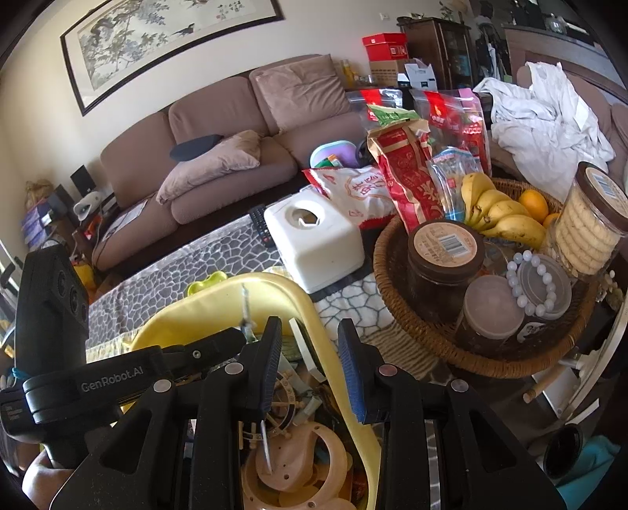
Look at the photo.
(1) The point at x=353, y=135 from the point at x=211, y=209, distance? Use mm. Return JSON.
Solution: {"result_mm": 781}
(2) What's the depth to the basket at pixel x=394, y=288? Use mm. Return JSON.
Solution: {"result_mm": 271}
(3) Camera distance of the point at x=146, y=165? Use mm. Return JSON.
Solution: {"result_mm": 1273}
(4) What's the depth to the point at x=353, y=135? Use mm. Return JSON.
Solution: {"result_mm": 1092}
